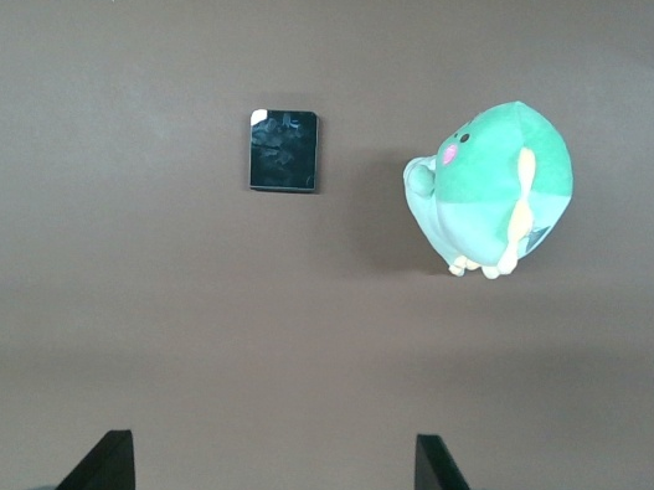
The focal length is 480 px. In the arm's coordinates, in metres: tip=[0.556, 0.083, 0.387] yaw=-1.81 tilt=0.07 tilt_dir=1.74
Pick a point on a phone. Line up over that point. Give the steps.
Phone: at (284, 135)
Going straight down, the gripper lands at: (319, 274)
Gap right in the picture ≈ -0.035 m
Gap up in the picture ≈ 0.153 m
Picture right, in the arm's axes = (cos(yaw), sin(yaw)) = (cos(-1.81), sin(-1.81)) = (-0.237, -0.972)
Picture up, in the arm's axes = (-sin(yaw), cos(yaw)) = (0.972, -0.237)
Move = gap right × picture right + gap up × picture up = -0.035 × (-0.237, -0.972) + 0.153 × (0.972, -0.237) = (0.157, -0.002) m
New position = tip + move = (0.556, 0.083) + (0.157, -0.002) = (0.713, 0.081) m
Distance to move = √(0.157² + (-0.002)²) = 0.157 m
Lined up already (within 0.02 m)? 0.157 ≥ 0.02, so no
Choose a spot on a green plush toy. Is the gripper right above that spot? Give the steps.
Green plush toy: at (488, 197)
Going straight down, the gripper lands at: (319, 274)
Gap right in the picture ≈ 0.132 m
Gap up in the picture ≈ 0.084 m
Picture right, in the arm's axes = (cos(yaw), sin(yaw)) = (cos(-1.81), sin(-1.81)) = (-0.237, -0.972)
Picture up, in the arm's axes = (-sin(yaw), cos(yaw)) = (0.972, -0.237)
Move = gap right × picture right + gap up × picture up = 0.132 × (-0.237, -0.972) + 0.084 × (0.972, -0.237) = (0.050, -0.148) m
New position = tip + move = (0.556, 0.083) + (0.050, -0.148) = (0.606, -0.065) m
Distance to move = √(0.050² + (-0.148)²) = 0.156 m
Lined up (within 0.02 m)? 0.156 ≥ 0.02, so no
